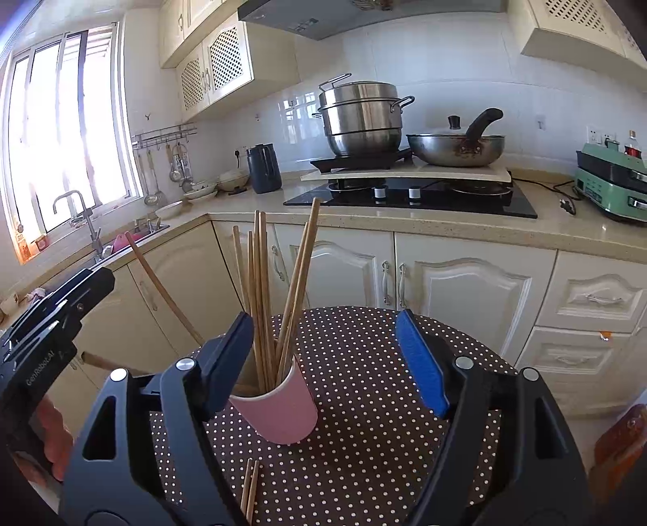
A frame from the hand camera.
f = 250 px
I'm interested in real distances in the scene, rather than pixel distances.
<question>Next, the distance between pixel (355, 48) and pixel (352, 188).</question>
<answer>roughly 728 millimeters</answer>
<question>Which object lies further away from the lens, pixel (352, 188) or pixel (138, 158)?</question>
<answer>pixel (138, 158)</answer>
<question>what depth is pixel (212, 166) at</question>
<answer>roughly 1543 millimeters</answer>
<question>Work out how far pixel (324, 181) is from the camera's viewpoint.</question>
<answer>roughly 1092 millimeters</answer>
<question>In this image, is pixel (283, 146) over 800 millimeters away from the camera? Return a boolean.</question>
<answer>true</answer>
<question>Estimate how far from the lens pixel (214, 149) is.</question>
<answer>roughly 1526 millimeters</answer>
